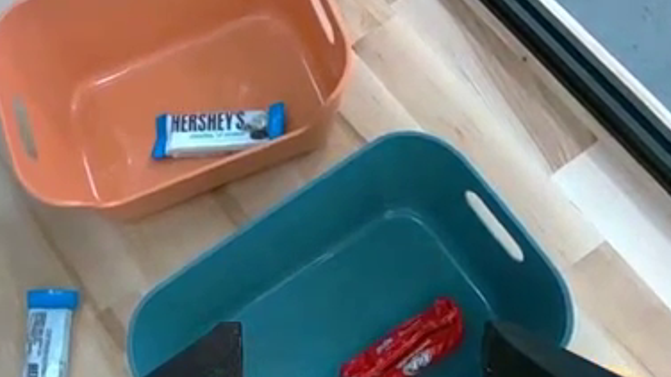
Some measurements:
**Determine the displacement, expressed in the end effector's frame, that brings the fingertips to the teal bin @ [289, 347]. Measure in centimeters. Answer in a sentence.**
Measured from the fingertips in the tool frame, the teal bin @ [289, 347] lies 3.3 centimeters to the left, 12.6 centimeters down and 22.4 centimeters forward.

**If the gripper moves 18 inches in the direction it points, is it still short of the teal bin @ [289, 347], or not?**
No.

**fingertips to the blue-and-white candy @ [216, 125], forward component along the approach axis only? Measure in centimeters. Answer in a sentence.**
Along where the gripper points, the separation between its tips and the blue-and-white candy @ [216, 125] is 30.6 centimeters.

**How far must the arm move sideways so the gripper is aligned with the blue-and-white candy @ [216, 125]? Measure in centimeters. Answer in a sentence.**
Laterally, the blue-and-white candy @ [216, 125] lies away from the gripper tips by 8.5 centimeters to the left.

